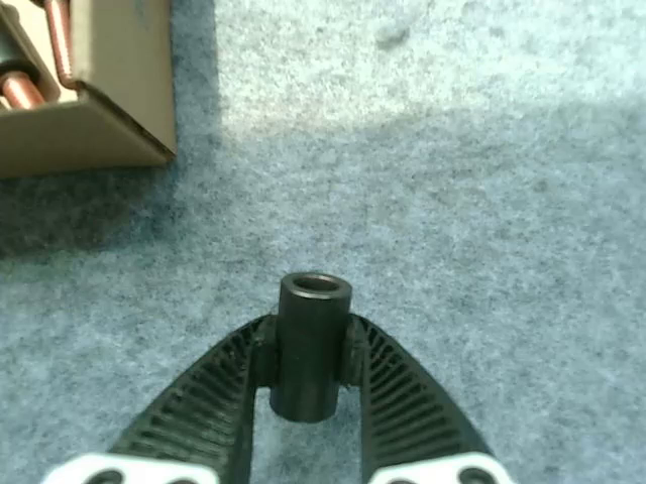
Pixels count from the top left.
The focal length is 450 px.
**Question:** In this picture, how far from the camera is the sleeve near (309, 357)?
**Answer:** Maybe 11.4 centimetres.

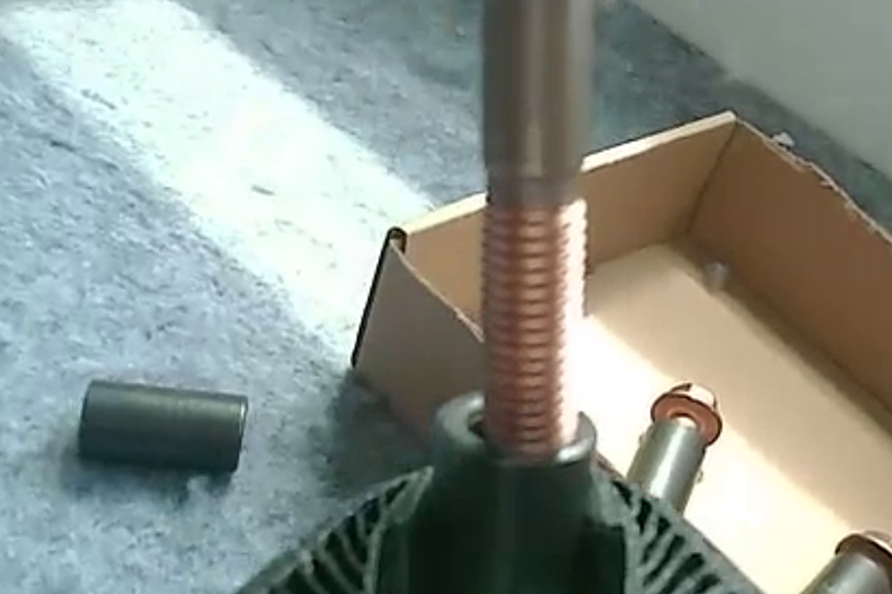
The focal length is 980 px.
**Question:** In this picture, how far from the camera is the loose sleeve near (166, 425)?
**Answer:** Maybe 22.1 centimetres.

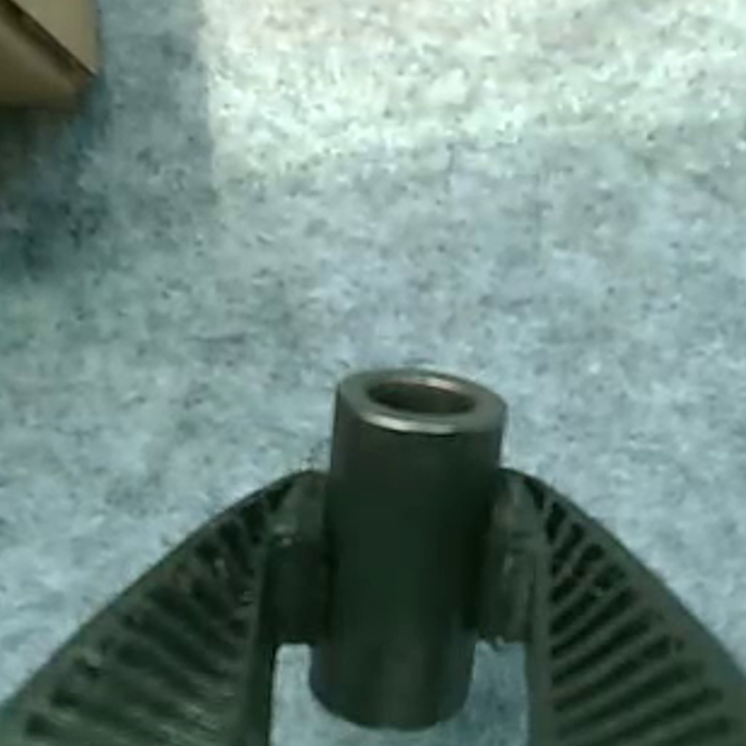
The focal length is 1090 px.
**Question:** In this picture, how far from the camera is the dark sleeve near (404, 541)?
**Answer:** Maybe 11.3 centimetres.

